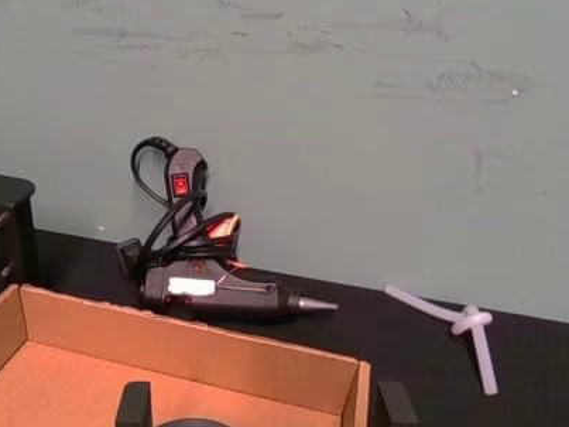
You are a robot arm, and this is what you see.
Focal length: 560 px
Which is farther from the spot the photo was taken from, the spot at pixel <235, 202> or the spot at pixel <213, 372>? the spot at pixel <235, 202>
I wonder if the spot at pixel <20, 324> is further away from the camera than the spot at pixel <36, 28>. (yes/no) no
Need depth of the spot at pixel <230, 262> from the camera. approx. 35.7 cm
Say the depth of the spot at pixel <348, 136>. approx. 35.3 cm
Give me the range from the camera to the spot at pixel <139, 286>. approx. 37.3 cm
